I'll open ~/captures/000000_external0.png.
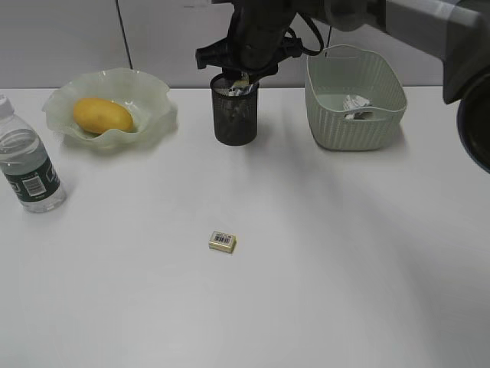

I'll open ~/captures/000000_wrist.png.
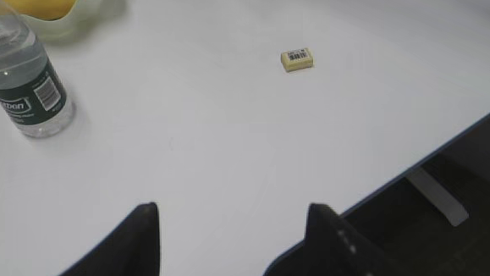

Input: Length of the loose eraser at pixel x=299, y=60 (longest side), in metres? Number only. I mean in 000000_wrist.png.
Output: 0.035
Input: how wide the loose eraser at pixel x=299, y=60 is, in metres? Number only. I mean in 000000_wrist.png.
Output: 0.024
